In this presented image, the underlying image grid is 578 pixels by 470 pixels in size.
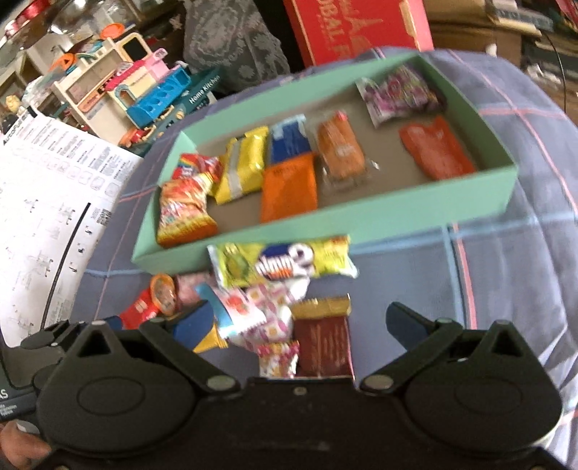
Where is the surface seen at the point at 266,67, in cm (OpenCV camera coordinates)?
(-12.6, -67.6, 89.7)

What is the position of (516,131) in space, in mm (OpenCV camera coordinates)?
(258, -128, 221)

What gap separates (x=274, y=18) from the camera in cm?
68.7

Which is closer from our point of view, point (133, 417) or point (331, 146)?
point (133, 417)

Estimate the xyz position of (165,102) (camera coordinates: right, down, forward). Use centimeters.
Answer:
(-48.3, -49.4, 79.8)

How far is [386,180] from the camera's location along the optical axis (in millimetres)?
253

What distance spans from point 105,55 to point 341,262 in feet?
3.636

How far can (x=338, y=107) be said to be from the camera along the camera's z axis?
13.41 inches

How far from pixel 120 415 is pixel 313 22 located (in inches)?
29.20

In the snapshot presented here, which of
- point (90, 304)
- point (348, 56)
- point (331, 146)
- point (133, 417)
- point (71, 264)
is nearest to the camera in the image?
point (133, 417)

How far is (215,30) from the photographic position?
32.85 inches

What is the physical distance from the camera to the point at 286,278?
0.225 metres

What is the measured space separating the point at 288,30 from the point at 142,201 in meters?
0.750

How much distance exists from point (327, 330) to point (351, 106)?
0.291 metres

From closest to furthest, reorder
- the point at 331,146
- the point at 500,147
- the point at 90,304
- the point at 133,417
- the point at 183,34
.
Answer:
1. the point at 133,417
2. the point at 500,147
3. the point at 331,146
4. the point at 90,304
5. the point at 183,34

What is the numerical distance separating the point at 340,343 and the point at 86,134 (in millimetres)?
837

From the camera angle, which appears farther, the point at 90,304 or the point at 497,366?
the point at 90,304

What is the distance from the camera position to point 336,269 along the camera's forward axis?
0.213m

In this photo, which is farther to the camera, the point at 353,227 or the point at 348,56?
the point at 348,56

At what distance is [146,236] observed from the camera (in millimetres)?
283

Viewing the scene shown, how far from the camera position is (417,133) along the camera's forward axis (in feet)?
0.848

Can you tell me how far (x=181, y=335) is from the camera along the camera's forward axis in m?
0.092

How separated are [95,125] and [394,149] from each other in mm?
998
